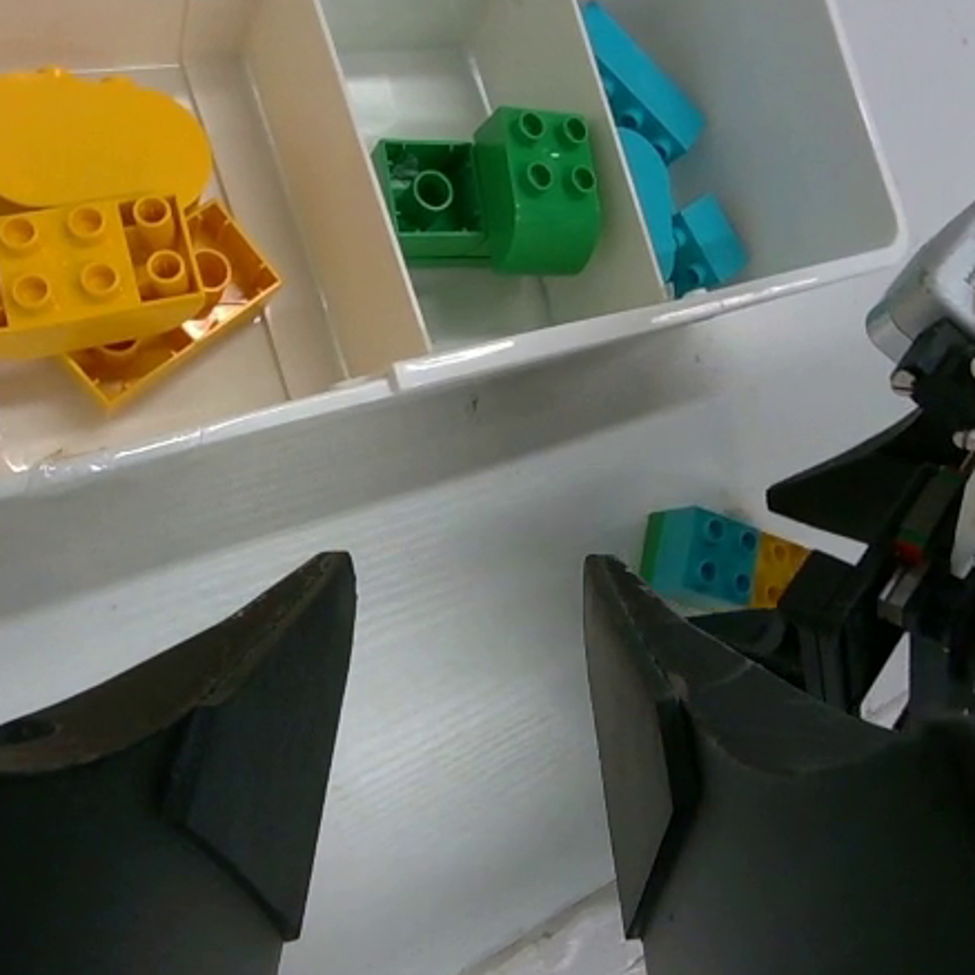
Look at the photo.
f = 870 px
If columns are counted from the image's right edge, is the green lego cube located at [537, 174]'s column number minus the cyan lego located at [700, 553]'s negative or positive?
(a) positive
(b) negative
(a) positive

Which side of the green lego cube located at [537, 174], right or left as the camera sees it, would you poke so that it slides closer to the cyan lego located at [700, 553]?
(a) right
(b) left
(b) left

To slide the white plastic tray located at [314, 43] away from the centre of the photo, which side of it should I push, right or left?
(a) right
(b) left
(a) right

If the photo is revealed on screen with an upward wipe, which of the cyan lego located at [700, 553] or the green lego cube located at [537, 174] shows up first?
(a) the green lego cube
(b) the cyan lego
(b) the cyan lego

